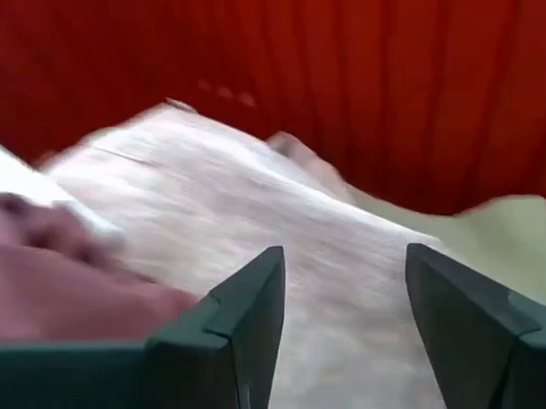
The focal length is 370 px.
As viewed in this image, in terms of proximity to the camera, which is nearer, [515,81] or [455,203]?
[515,81]

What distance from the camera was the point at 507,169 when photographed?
20.6 centimetres

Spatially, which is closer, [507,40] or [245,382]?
[245,382]

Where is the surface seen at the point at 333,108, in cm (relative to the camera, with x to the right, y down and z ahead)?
(4.5, -7.1, 27.0)

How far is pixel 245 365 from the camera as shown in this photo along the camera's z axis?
2.58 inches

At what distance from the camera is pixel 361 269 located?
0.130 m

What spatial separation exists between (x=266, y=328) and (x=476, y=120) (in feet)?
0.605

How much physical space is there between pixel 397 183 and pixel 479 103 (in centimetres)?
9.2

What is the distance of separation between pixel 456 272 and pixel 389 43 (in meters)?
0.170

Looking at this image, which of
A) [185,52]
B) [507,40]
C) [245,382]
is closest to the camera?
[245,382]

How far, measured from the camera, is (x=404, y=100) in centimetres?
22.4

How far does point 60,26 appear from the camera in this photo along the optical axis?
0.313 m

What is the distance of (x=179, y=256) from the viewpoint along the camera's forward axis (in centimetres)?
15.9

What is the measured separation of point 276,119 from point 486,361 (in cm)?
28.6

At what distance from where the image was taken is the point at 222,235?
0.526 feet

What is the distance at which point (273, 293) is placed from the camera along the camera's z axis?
0.085 metres

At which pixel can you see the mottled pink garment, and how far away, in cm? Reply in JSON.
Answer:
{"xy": [228, 205], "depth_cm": 16.5}

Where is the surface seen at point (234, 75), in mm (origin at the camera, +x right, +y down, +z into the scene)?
(-33, -114, 328)
